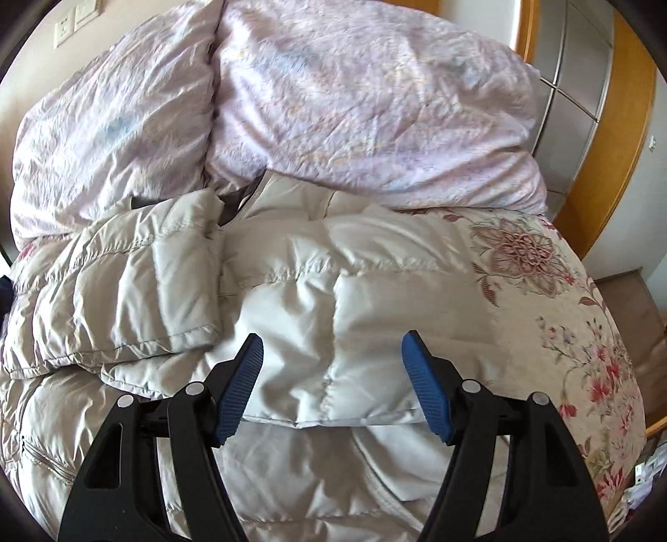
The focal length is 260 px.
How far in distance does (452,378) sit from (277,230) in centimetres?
17.0

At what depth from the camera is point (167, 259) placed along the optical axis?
0.164m

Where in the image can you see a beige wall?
[37,75]

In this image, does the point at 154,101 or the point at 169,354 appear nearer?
the point at 169,354

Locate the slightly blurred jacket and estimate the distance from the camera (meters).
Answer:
(291, 292), 0.163 meters

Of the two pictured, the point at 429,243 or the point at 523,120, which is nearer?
the point at 429,243

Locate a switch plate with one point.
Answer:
[77, 18]

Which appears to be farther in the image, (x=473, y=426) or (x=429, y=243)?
(x=429, y=243)

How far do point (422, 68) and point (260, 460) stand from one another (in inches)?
16.08

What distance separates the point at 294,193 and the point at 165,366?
0.736 feet

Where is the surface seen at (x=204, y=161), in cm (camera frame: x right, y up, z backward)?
(-17.8, 15.1, -30.5)

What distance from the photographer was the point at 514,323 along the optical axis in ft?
0.718

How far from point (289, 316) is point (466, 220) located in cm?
28.5

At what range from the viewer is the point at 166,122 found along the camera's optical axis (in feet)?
0.819

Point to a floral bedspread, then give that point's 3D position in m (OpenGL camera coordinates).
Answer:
[542,292], at (0.258, -0.027, -0.242)

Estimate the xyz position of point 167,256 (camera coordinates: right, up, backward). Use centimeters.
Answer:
(-12.4, 1.1, -16.5)

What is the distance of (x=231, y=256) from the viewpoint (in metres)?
0.192

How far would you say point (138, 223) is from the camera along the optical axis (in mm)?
184

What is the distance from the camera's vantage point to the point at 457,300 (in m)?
0.158

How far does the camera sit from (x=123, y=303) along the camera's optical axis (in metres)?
0.145

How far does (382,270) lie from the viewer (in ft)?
0.555
